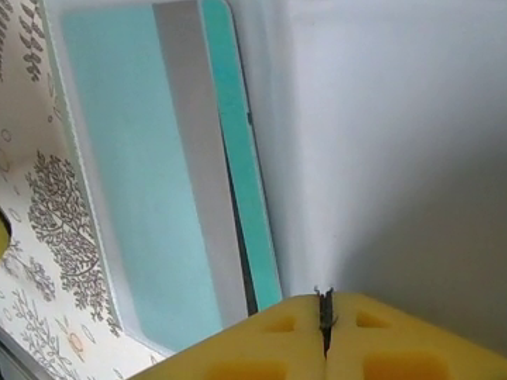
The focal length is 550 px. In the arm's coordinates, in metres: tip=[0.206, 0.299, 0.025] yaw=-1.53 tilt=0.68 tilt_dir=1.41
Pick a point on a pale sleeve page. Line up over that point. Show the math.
Pale sleeve page: pixel (496, 185)
Spot straight below the gripper: (360, 290)
Gap right in the picture ≈ 0.023 m
Gap up in the picture ≈ 0.028 m
Picture right, in the arm's axes = (cos(yaw), sin(yaw)) = (cos(-1.53), sin(-1.53)) = (0.041, -0.999)
Picture up, in the arm's axes = (-sin(yaw), cos(yaw)) = (0.999, 0.041)
Move = gap right × picture right + gap up × picture up = 0.023 × (0.041, -0.999) + 0.028 × (0.999, 0.041) = (0.029, -0.022) m
Target = tip + move = (0.206, 0.299) + (0.029, -0.022) = (0.235, 0.277) m
Distance to move = √(0.029² + (-0.022)²) = 0.036 m
Already lined up (within 0.02 m)? 0.036 ≥ 0.02, so no
